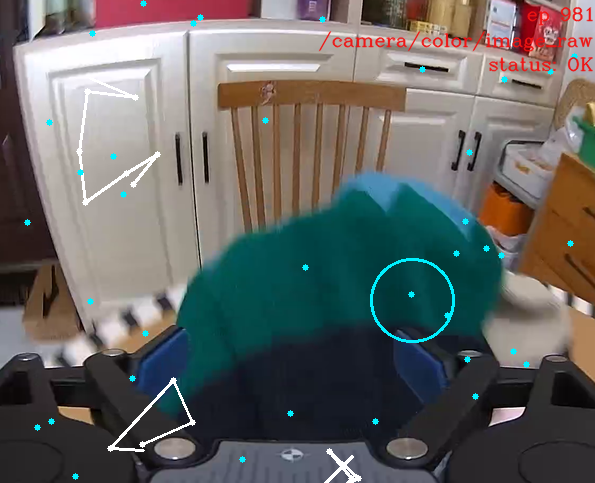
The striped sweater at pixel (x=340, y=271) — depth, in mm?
264mm.
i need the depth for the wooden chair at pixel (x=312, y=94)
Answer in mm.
907mm.
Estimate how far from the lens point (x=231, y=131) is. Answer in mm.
980mm.
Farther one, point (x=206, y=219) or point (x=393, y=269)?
Point (x=206, y=219).
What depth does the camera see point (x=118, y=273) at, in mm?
1121mm.
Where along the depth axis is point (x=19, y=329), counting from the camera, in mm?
1242mm.
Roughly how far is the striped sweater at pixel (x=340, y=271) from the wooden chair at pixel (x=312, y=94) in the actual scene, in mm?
741mm.
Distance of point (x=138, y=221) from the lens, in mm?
1049mm.
